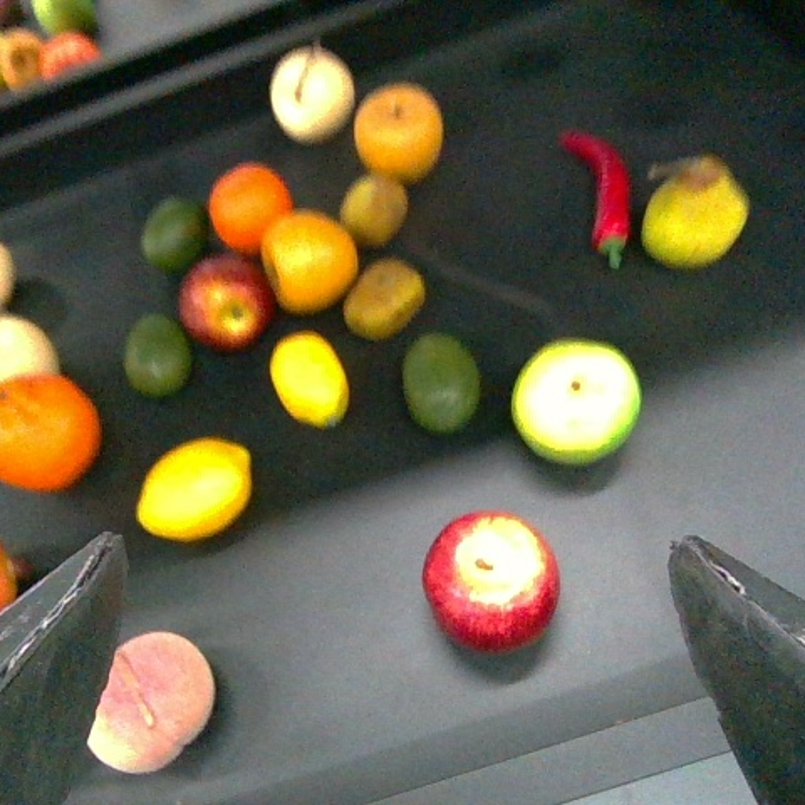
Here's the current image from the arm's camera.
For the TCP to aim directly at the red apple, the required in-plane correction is 3.3 inches right and 8.8 inches down.
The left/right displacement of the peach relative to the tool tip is 5.0 inches left.
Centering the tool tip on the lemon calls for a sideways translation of 1.3 inches left.
